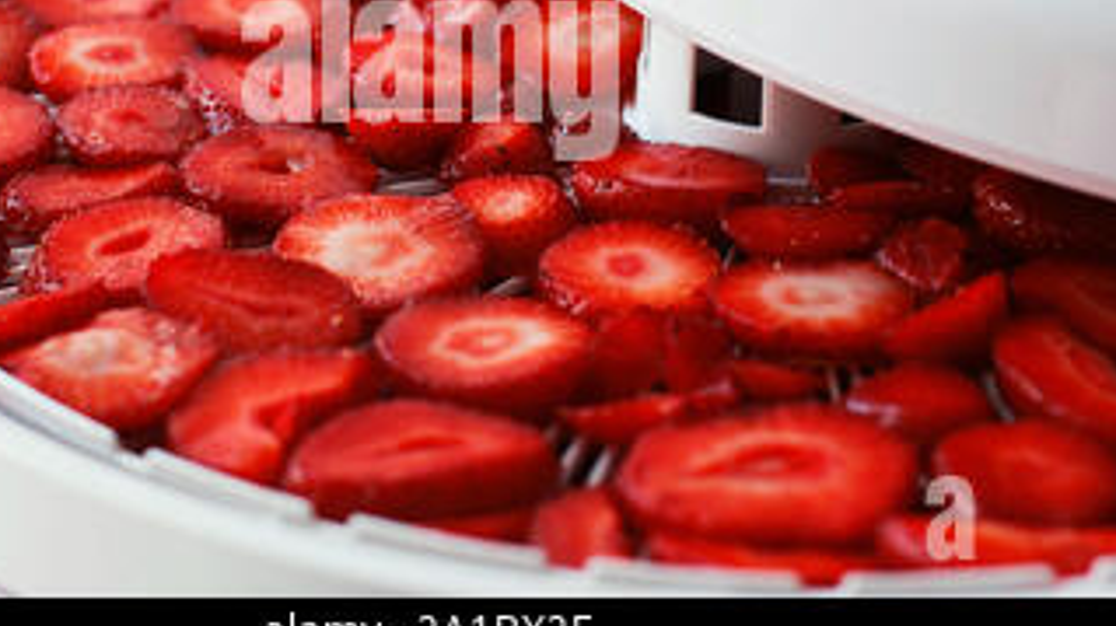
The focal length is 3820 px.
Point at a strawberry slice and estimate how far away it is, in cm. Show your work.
Position in the image: (767, 477)
Opposite edges: (617, 480), (914, 473)
Apparent size = √((914 − 617)² + (480 − 473)²) = 297 px
Real size ≈ 3.7 cm
Depth = focal length × real size ÷ apparent size = 3820 × 3.7 ÷ 297 = 47.6 cm
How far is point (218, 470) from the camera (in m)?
0.484
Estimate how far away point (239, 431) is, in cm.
48.8
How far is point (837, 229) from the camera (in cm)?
53.0
